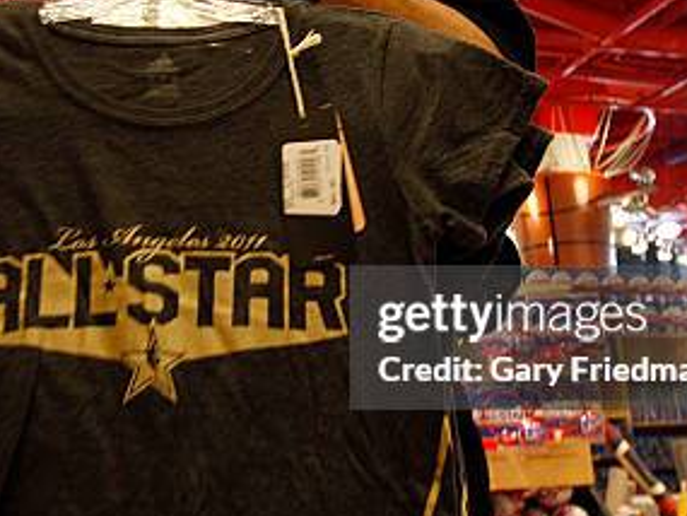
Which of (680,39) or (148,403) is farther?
(680,39)

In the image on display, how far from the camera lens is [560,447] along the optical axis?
13.5 feet

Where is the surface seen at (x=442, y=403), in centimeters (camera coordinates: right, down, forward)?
(10, 15, 93)

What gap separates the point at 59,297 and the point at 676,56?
8.86 m

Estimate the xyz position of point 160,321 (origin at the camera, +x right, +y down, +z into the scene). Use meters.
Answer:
(-0.19, 0.06, 0.87)

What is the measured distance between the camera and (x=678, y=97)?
1016 cm

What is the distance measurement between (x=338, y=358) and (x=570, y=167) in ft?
16.7

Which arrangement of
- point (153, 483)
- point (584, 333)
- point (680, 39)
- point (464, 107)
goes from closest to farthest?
point (153, 483) < point (464, 107) < point (584, 333) < point (680, 39)

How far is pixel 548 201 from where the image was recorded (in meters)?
5.26

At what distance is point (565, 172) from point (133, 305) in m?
4.77

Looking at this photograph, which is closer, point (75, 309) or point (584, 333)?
point (75, 309)

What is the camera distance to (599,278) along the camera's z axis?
10.9ft

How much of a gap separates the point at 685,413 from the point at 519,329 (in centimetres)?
337

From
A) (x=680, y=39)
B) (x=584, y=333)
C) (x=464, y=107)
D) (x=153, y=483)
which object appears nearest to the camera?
(x=153, y=483)

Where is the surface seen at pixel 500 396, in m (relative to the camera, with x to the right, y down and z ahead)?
(0.52, 0.46, 3.10)

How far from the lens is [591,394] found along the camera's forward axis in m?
2.32

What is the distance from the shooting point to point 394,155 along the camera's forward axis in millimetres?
950

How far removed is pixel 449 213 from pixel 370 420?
0.23 meters

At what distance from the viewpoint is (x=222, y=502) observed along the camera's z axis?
0.83 m

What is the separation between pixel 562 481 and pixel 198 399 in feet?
11.6

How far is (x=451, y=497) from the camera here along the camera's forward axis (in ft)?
2.95

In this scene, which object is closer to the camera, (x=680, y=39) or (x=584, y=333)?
(x=584, y=333)

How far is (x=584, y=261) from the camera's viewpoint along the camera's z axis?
16.5 feet
